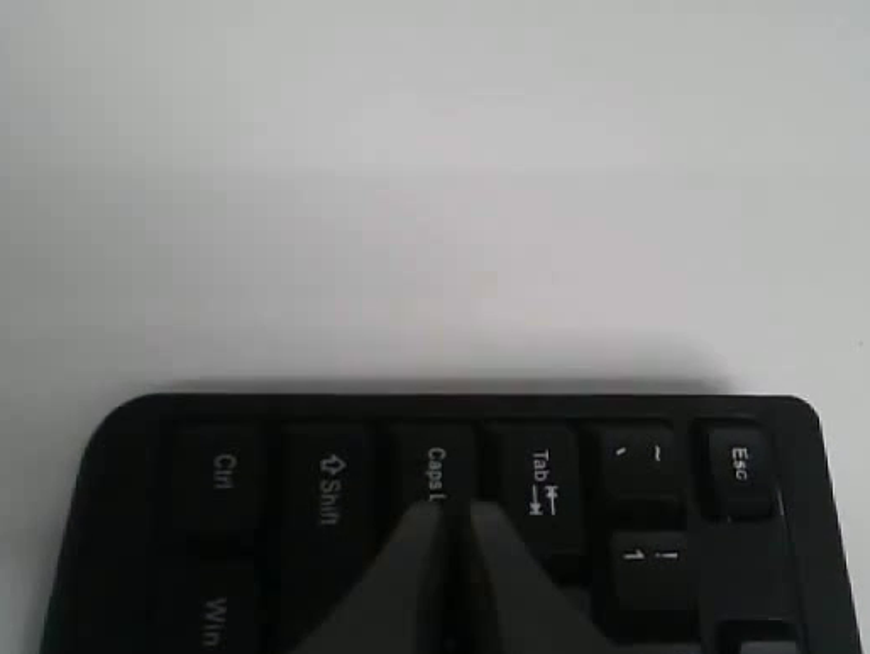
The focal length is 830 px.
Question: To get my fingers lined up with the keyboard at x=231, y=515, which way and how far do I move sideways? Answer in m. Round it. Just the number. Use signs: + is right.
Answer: -0.04

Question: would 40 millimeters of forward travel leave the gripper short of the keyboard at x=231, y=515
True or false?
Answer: False

